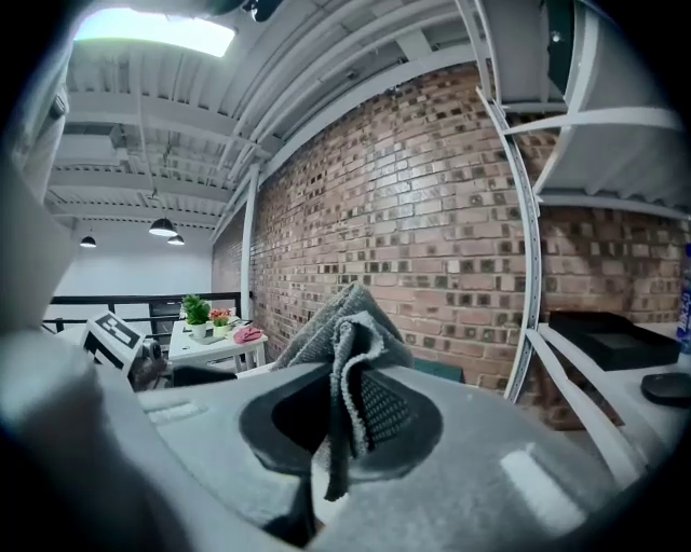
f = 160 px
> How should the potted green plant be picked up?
Hold it by its pot and keep it upright so the leaves aren't crushed.
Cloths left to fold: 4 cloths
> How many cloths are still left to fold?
There are 4 cloths left to fold.
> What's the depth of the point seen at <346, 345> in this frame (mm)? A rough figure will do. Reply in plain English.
That's 96 millimetres.
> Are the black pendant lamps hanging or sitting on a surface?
Hanging from the ceiling
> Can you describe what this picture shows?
A wide-angle view of a gripper with a grey cloth at its jaws, in a room with a brick wall, shelving, and a white table with potted plants.
